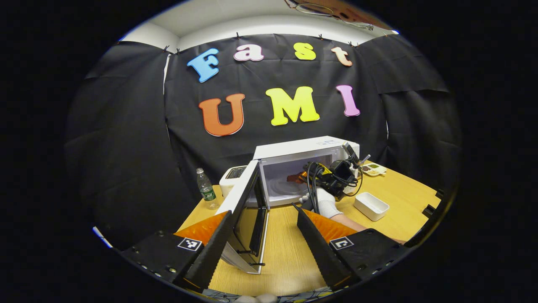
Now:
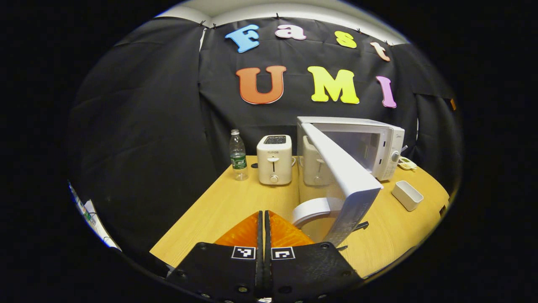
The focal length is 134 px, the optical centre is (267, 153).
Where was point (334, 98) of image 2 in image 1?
[294, 119]
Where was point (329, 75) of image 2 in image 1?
[287, 95]
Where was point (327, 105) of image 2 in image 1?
[287, 127]
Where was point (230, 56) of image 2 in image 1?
[192, 87]
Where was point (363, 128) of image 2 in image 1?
[312, 153]
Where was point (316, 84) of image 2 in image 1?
[275, 108]
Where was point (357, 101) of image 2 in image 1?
[317, 117]
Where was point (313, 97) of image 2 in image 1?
[273, 122]
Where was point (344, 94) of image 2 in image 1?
[303, 113]
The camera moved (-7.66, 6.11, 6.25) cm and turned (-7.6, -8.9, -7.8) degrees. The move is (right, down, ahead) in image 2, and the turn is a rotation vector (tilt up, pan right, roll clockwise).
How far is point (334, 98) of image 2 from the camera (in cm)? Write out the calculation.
Match in image 1: (294, 119)
Lens distortion: too large to triangulate
Depth by eye ≈ 68.9 cm
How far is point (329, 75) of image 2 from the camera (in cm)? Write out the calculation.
Match in image 1: (287, 95)
Lens distortion: too large to triangulate
Depth by eye ≈ 64.1 cm
